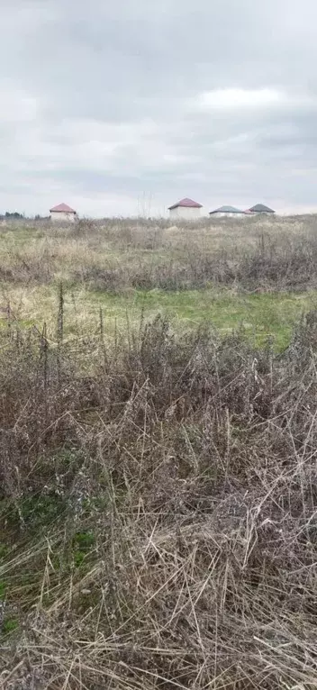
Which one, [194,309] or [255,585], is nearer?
[255,585]

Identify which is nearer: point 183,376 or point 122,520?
point 122,520

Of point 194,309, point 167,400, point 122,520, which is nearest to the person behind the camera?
point 122,520

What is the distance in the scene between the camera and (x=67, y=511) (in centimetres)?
276

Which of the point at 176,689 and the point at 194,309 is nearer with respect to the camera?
the point at 176,689

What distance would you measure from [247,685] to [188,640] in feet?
0.86

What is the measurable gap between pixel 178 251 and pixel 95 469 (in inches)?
466

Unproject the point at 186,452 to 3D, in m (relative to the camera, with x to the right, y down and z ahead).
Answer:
(0.19, 0.71, 3.23)

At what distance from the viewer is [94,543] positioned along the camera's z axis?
2.64 m

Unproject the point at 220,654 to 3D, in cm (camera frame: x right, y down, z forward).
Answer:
(24, 119, 188)

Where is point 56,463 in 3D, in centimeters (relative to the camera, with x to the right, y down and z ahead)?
(-66, 76, 314)

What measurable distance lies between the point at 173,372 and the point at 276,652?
8.29 feet

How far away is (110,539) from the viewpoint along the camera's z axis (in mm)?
2398

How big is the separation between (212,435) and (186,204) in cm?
5476

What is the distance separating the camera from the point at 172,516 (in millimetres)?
2674

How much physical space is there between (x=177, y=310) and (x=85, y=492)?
5.93m

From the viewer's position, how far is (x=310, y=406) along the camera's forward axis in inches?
138

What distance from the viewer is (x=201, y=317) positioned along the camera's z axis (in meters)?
7.75

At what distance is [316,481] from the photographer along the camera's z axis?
109 inches

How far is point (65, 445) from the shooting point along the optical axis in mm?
3357

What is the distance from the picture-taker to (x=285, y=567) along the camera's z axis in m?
2.39

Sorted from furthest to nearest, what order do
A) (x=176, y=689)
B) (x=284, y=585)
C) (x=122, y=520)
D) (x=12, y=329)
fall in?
1. (x=12, y=329)
2. (x=122, y=520)
3. (x=284, y=585)
4. (x=176, y=689)

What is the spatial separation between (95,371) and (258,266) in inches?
285
